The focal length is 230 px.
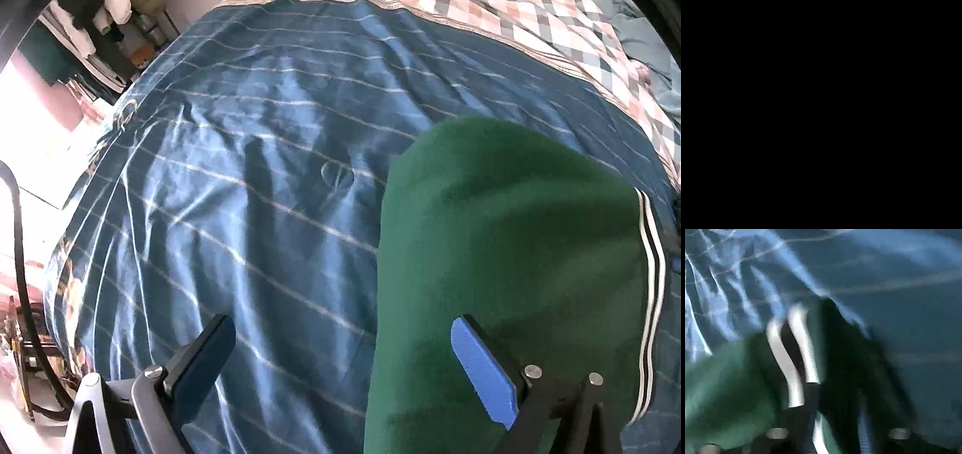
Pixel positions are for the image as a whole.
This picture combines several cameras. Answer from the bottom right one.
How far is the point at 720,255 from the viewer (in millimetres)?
291

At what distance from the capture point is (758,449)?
0.220ft

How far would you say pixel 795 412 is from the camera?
8.7cm

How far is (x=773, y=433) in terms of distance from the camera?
0.246ft

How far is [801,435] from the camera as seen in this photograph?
76 millimetres

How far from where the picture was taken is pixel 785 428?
7.7 centimetres

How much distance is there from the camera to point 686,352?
33.9 centimetres

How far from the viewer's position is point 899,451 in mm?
67
